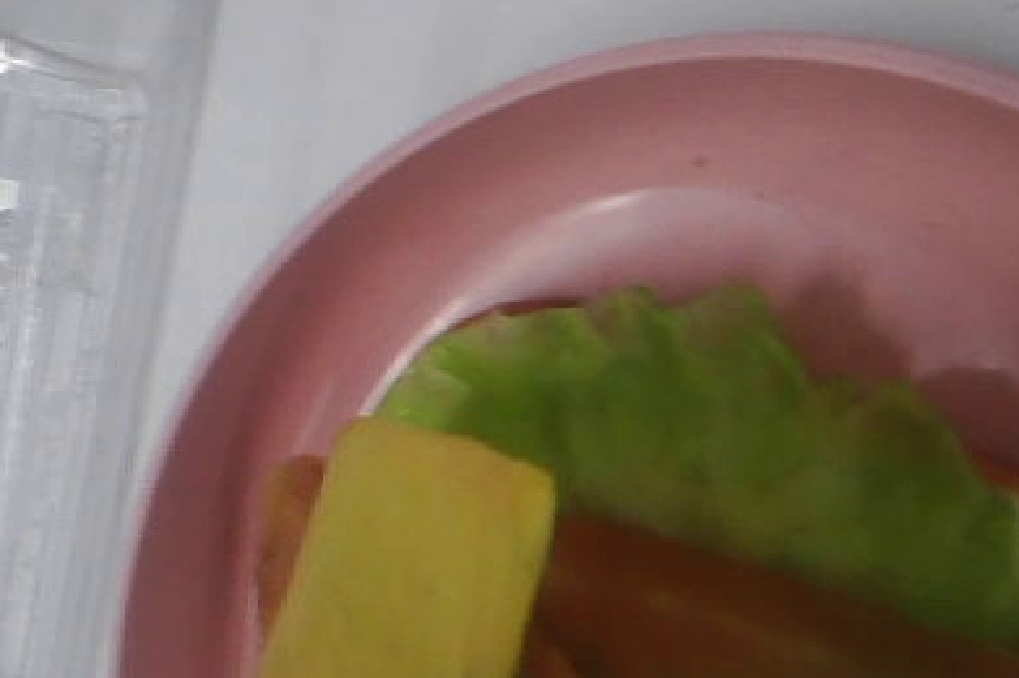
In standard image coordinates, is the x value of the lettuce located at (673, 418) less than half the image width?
No.
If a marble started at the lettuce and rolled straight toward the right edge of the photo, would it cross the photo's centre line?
No.
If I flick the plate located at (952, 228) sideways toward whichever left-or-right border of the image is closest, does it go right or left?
Right.
